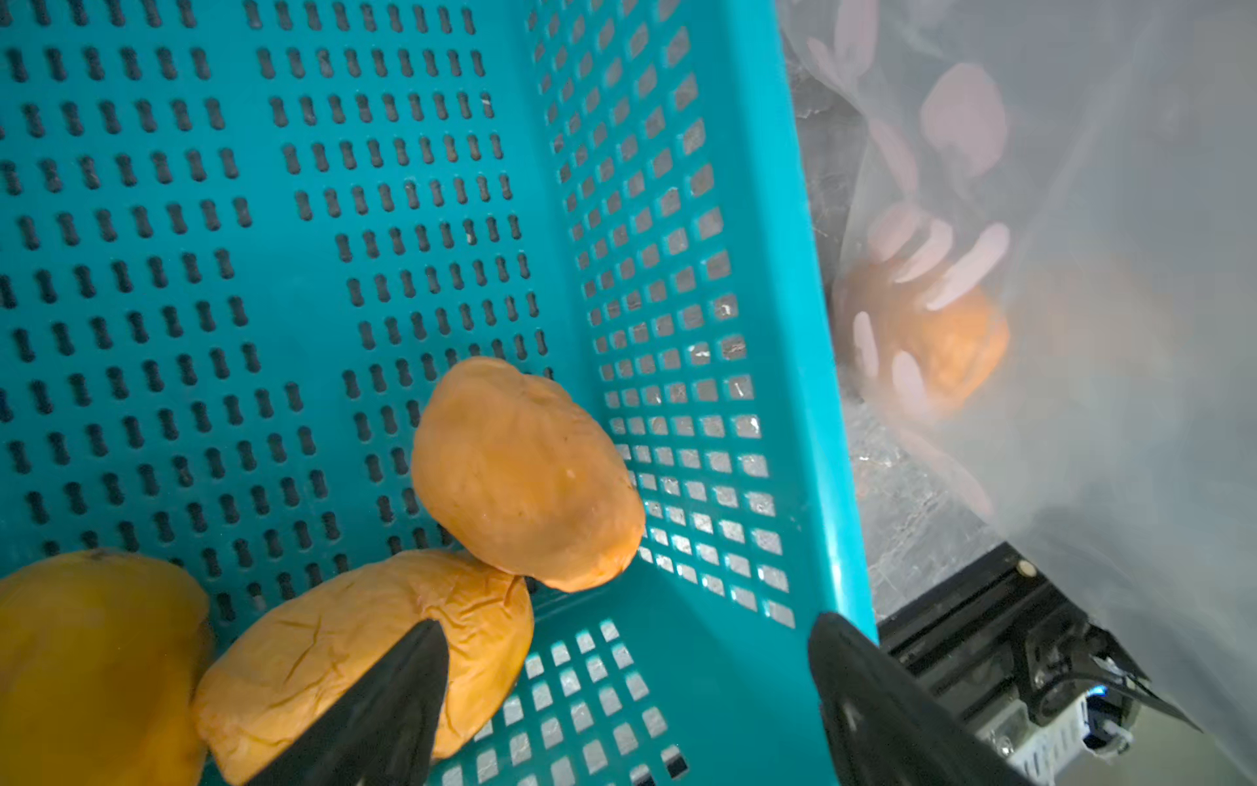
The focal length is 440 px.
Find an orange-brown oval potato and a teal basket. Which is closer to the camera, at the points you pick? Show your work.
Orange-brown oval potato: pixel (517, 467), depth ≈ 12.8 cm
Teal basket: pixel (320, 198), depth ≈ 15.7 cm
Compare the depths: 12.8 < 15.7
Closer: orange-brown oval potato
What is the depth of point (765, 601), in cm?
13.1
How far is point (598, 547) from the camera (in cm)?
13.1
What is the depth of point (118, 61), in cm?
13.8
